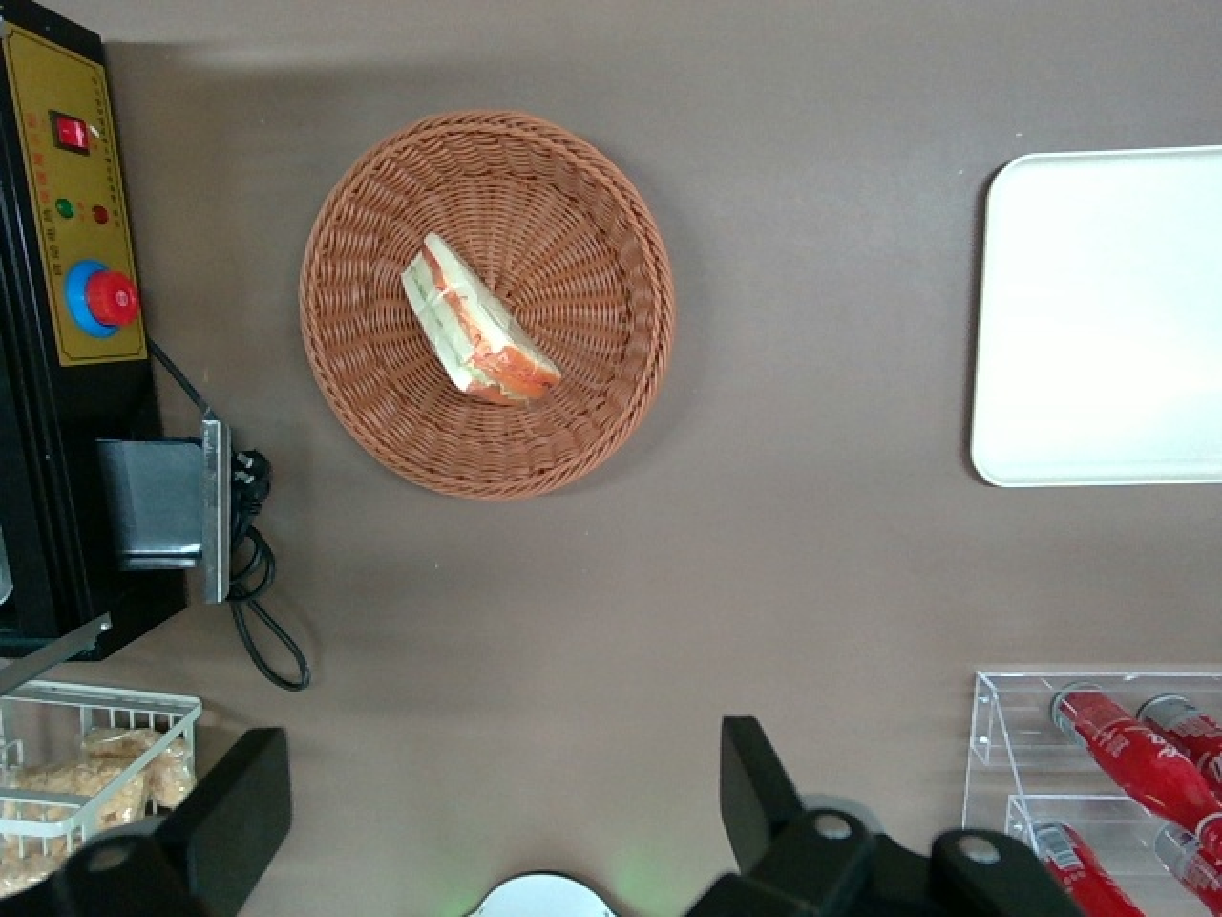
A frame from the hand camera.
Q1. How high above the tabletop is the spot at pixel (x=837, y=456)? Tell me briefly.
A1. Its height is 0 mm.

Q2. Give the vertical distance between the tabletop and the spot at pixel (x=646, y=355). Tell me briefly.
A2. Its height is 46 mm.

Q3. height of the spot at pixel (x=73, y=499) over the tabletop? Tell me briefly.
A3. It's 115 mm up.

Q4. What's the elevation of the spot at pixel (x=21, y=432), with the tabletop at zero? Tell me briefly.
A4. It's 136 mm up.

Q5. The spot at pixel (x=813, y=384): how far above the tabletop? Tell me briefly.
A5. It's 0 mm up.

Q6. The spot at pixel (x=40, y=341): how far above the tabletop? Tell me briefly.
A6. It's 122 mm up.

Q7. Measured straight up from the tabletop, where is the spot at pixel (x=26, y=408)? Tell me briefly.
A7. Its height is 132 mm.

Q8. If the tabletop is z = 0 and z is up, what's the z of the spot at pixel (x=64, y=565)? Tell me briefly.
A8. Its height is 126 mm.

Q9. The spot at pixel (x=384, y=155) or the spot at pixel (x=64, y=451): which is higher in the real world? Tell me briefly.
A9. It's the spot at pixel (x=64, y=451).

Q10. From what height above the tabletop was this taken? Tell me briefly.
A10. The camera is at 629 mm.

